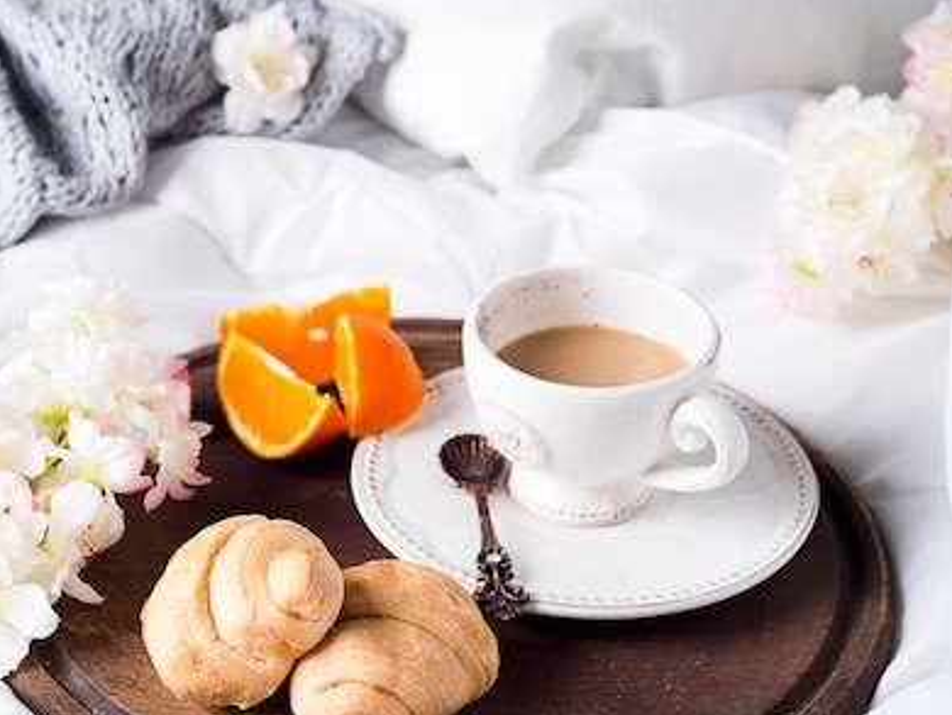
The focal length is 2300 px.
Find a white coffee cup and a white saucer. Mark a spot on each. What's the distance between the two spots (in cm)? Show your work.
White coffee cup: at (599, 420), depth ~ 78.6 cm
White saucer: at (594, 555), depth ~ 81.0 cm
Gap across the image ~ 4.7 cm
Depth gap = 81.0 - 78.6 = 2.4 cm
Straight-line distance = sqrt(gap across the image**2 + depth gap**2) = sqrt(4.7**2 + 2.4**2) = 5.3 cm
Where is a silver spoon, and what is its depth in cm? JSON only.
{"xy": [491, 555], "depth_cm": 79.7}
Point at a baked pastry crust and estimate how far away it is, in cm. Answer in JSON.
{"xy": [240, 608], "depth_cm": 73.1}
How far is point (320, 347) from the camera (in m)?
0.903
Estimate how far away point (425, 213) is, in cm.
103.1
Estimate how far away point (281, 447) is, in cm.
86.5
